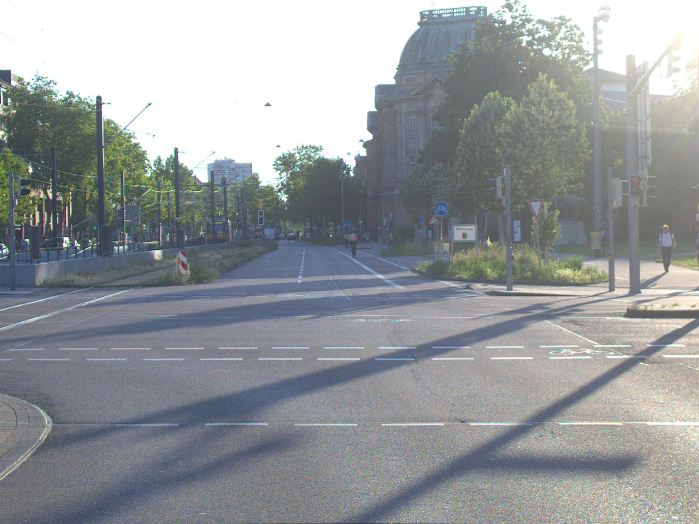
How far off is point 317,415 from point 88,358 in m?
6.48

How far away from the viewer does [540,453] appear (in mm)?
10587

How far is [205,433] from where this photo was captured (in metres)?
11.5

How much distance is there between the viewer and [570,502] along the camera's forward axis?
28.2ft

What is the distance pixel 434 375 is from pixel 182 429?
505 cm

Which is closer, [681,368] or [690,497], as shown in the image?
[690,497]

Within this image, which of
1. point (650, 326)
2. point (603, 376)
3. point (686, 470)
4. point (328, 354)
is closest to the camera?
point (686, 470)

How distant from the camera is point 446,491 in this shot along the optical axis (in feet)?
29.3

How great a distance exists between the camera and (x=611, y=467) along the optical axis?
9.95 m

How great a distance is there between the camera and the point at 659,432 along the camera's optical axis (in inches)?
456

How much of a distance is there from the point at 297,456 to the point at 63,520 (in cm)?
258

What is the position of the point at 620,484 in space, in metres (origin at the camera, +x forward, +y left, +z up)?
(9.19, -1.66, -1.36)

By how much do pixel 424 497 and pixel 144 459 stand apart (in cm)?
234

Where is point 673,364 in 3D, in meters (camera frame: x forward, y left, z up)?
(17.46, -3.77, -1.19)

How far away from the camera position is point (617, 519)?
8.12m

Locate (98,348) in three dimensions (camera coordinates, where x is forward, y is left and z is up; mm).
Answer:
(20058, 3369, -1153)

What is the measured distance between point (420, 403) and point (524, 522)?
17.9ft

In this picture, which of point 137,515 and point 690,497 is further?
point 690,497

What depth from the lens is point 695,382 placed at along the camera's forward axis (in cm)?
1534

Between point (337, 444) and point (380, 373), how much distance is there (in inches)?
218

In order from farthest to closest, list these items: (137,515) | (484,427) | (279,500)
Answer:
1. (484,427)
2. (279,500)
3. (137,515)

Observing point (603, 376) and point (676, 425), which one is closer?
point (676, 425)

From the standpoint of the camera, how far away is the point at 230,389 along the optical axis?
48.3 feet
